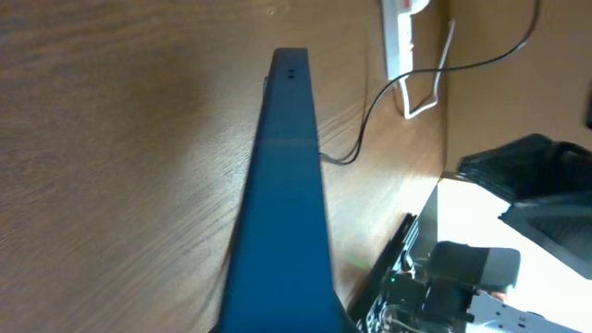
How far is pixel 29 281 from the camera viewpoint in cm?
17.2

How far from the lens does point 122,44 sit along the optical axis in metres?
0.193

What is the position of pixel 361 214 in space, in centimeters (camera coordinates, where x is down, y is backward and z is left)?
(7.9, -50.4, -10.8)

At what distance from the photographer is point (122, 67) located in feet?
0.640

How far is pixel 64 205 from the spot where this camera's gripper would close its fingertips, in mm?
164

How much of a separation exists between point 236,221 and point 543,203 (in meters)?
0.241

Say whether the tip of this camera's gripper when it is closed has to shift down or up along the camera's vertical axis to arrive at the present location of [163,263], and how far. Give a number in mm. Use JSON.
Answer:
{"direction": "down", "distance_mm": 42}

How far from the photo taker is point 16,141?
0.524 ft

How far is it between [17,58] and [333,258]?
405 millimetres

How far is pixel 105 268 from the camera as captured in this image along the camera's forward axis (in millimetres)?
203

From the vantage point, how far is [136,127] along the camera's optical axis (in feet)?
0.677

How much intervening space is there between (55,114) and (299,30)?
0.783 ft

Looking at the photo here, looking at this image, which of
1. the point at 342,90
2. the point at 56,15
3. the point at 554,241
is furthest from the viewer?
the point at 342,90

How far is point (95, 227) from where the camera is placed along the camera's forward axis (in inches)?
7.68

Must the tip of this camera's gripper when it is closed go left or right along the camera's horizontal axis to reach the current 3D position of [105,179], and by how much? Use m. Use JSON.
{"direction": "left", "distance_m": 0.124}

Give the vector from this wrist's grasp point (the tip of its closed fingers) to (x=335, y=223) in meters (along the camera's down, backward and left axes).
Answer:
(0.049, -0.345, -0.058)

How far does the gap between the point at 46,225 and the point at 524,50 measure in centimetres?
91.4

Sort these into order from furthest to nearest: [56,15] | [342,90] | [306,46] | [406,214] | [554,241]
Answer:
[406,214] → [342,90] → [306,46] → [554,241] → [56,15]

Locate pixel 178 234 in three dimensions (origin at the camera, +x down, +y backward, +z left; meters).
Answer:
(0.055, -0.243, 0.096)

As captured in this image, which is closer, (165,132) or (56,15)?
(56,15)

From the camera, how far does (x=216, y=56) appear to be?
249mm

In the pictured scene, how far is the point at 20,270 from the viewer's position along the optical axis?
0.552 feet

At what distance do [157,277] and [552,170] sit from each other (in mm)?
342

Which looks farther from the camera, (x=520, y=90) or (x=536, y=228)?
(x=520, y=90)

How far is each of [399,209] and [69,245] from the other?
590mm

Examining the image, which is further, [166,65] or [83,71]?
[166,65]

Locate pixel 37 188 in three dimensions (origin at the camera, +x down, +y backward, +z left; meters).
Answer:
(0.012, -0.169, 0.147)
